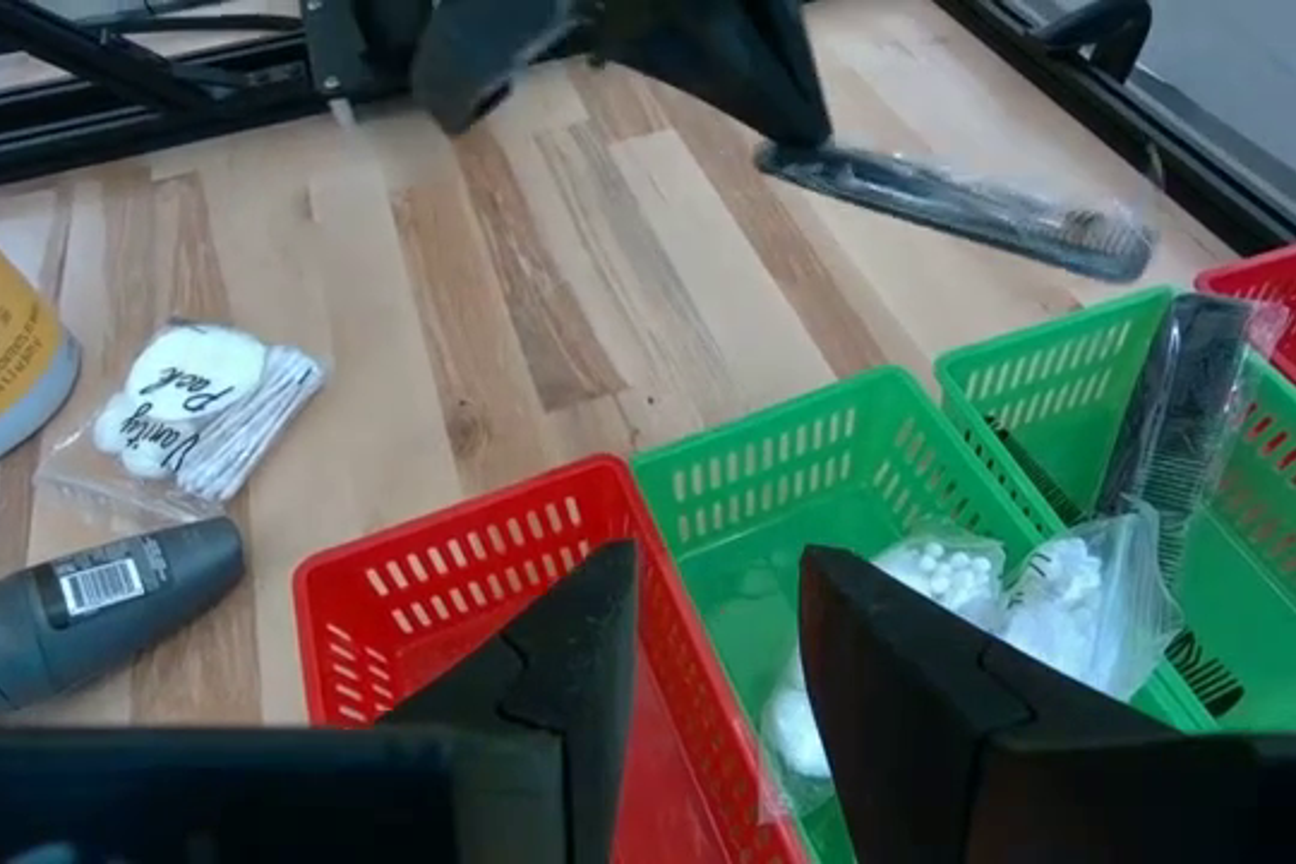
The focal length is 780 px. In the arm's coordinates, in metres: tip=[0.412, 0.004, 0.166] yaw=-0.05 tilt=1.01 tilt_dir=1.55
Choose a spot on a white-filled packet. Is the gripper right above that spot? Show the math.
White-filled packet: pixel (1028, 603)
Where the gripper would land: (706, 826)
Error right in the image ≈ 0.084 m
Error up in the image ≈ 0.036 m
Image right, in the arm's axes = (cos(yaw), sin(yaw)) = (cos(-0.05), sin(-0.05)) = (0.999, -0.050)
Image up, in the arm's axes = (-sin(yaw), cos(yaw)) = (0.050, 0.999)
Move = error right × image right + error up × image up = 0.084 × (0.999, -0.050) + 0.036 × (0.050, 0.999) = (0.086, 0.032) m
Target = tip + move = (0.412, 0.004) + (0.086, 0.032) = (0.498, 0.036) m
Length of the move = √(0.086² + 0.032²) = 0.092 m
Lined up (within 0.02 m)? 0.092 ≥ 0.02, so no
